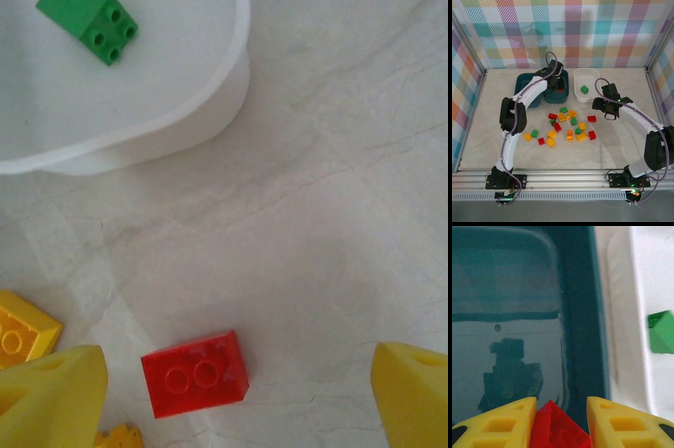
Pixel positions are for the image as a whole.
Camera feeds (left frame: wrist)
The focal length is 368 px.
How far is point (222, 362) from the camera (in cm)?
18.1
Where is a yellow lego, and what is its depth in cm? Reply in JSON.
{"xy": [6, 329], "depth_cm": 21.1}
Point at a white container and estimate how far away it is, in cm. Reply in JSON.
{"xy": [217, 88], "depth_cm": 14.8}
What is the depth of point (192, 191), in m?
0.214
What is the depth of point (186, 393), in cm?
18.3
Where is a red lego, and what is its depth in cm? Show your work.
Location: (194, 373)
Edge pixels: (148, 388), (244, 363)
Size in pixels = sqrt((244 - 148)**2 + (388 - 363)**2) = 99 px
Physical size ~ 5.1 cm
Distance from the camera = focal length * physical size / size in pixels = 368 * 5.1 / 99 = 19.0 cm
